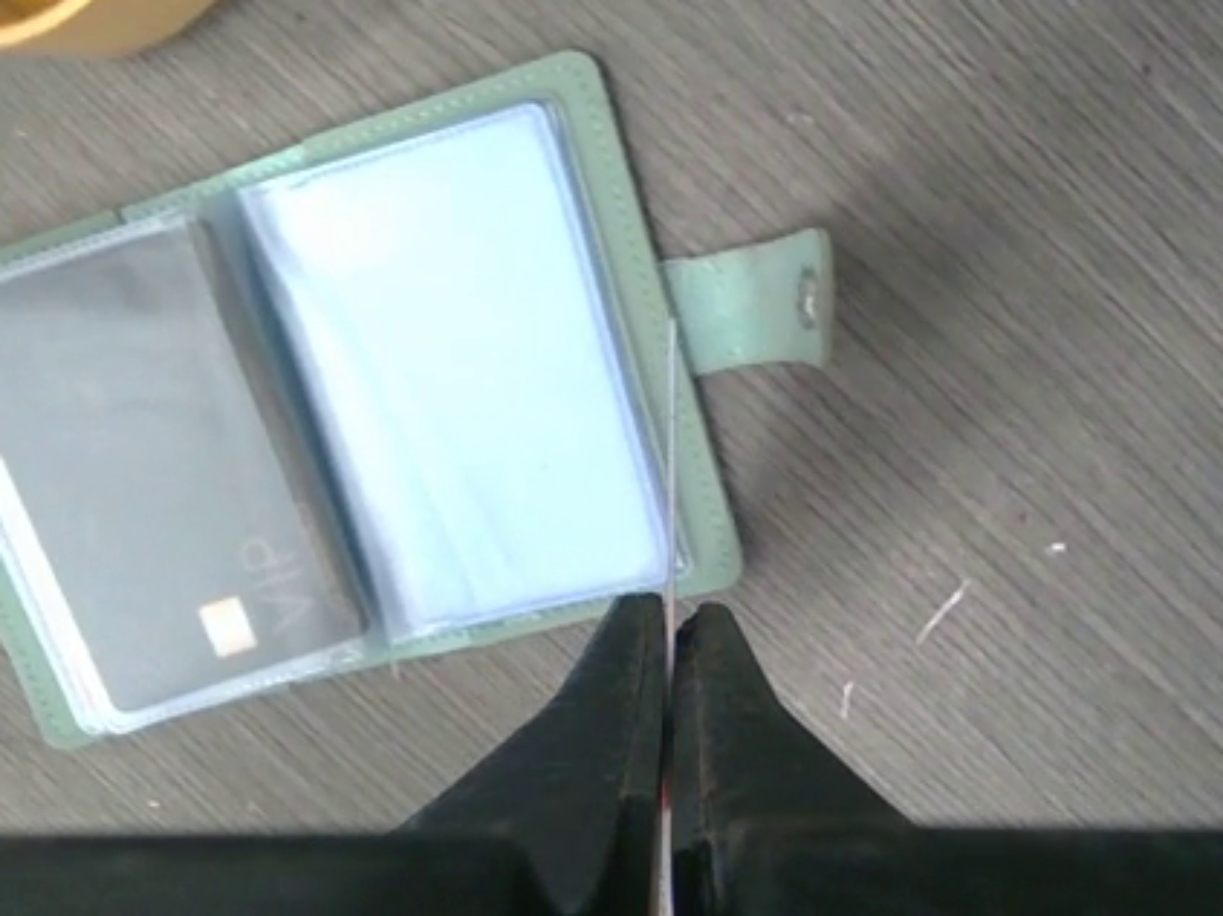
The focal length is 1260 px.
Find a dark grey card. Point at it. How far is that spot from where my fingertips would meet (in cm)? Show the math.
Where the fingertips would meet: pixel (665, 627), depth ≈ 14.9 cm
Dark grey card: pixel (114, 356), depth ≈ 23.3 cm
Forward = object depth - fingertip depth = 23.3 - 14.9 = 8.4 cm
Right of the fingertips ≈ -10.5 cm
Down from the fingertips ≈ -4.0 cm
Total distance = sqrt(forward^2 + right^2 + down^2) = sqrt(8.4^2 + (-10.5)^2 + (-4.0)^2) = 14.0 cm
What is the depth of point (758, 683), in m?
0.11
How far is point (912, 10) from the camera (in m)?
0.22
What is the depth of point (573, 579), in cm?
24.5
